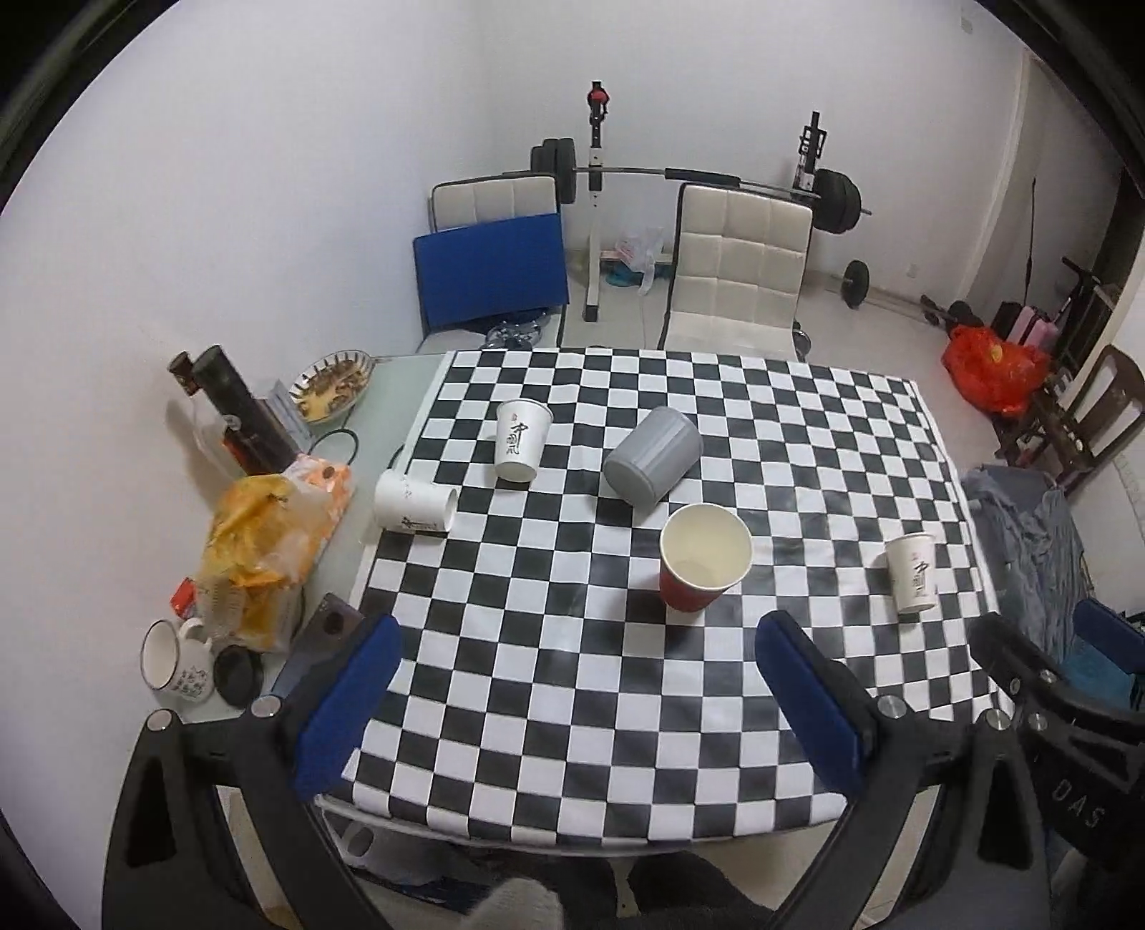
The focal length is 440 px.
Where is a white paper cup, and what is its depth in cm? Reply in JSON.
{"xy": [522, 421], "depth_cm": 53.4}
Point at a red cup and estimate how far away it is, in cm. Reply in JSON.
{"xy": [705, 544], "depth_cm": 39.4}
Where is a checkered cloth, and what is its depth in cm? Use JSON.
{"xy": [546, 708], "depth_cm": 40.2}
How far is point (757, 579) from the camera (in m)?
0.471
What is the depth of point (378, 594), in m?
0.476
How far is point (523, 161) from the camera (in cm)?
172.1
